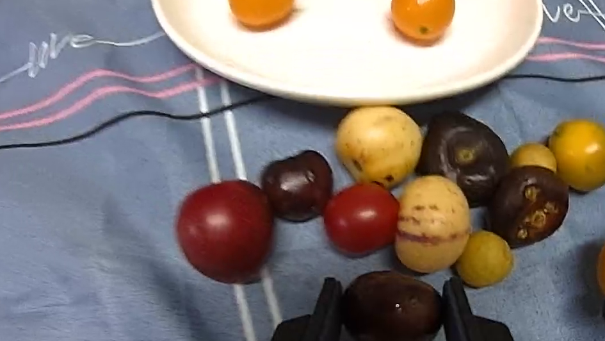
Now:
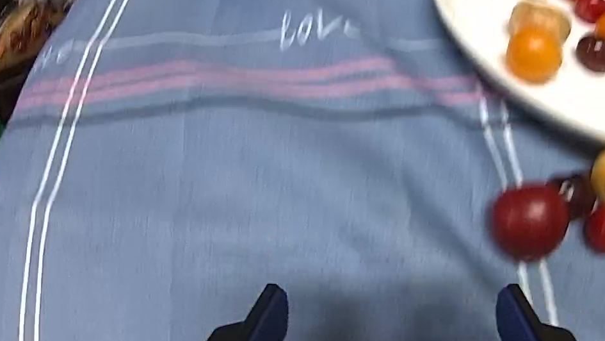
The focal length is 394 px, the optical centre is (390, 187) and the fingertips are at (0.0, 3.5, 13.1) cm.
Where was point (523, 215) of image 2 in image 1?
[201, 224]
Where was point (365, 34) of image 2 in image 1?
[96, 41]
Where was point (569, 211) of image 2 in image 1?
[285, 208]
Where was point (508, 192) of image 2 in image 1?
[189, 199]
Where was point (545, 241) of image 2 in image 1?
[243, 252]
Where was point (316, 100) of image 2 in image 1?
[43, 129]
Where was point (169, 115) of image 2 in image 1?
out of view
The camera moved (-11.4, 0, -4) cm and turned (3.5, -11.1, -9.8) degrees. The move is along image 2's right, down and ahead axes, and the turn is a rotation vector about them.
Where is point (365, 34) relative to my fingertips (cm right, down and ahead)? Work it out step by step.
Same point in image 1: (96, 41)
Lens distortion: too large to triangulate
Depth by eye ≈ 26.1 cm
Right of the camera ≈ -1.7 cm
Down from the camera ≈ -10.7 cm
From the fingertips = (right, down, depth) - fingertips = (-1.7, -10.7, 26.1) - (0.0, 3.5, 13.1) = (-1.7, -14.2, 13.0) cm
Is that point where the fingertips would close? no
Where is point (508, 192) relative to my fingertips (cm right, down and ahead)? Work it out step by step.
Same point in image 1: (189, 199)
Lens distortion: too large to triangulate
Depth by eye ≈ 19.3 cm
Right of the camera ≈ 6.0 cm
Down from the camera ≈ 0.3 cm
From the fingertips = (right, down, depth) - fingertips = (6.0, 0.3, 19.3) - (0.0, 3.5, 13.1) = (6.0, -3.2, 6.2) cm
Is that point where the fingertips would close? no
